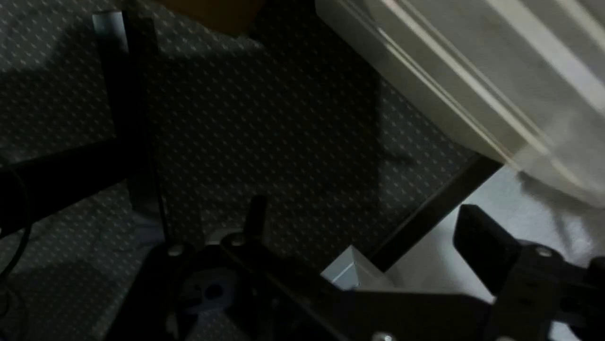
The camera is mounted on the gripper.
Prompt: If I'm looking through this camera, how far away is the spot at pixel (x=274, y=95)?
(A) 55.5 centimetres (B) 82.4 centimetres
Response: B

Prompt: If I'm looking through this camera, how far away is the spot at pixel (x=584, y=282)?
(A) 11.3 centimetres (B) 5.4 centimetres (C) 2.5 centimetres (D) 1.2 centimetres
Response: A

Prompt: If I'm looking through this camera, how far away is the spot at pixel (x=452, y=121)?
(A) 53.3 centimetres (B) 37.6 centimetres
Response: A

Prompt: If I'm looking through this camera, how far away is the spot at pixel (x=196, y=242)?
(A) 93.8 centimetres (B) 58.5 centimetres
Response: A

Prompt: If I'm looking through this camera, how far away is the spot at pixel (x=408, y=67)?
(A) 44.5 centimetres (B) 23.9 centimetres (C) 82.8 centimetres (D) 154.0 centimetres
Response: A

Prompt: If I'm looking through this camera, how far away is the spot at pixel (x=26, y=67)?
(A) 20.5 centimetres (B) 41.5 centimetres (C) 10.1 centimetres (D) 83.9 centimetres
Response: D

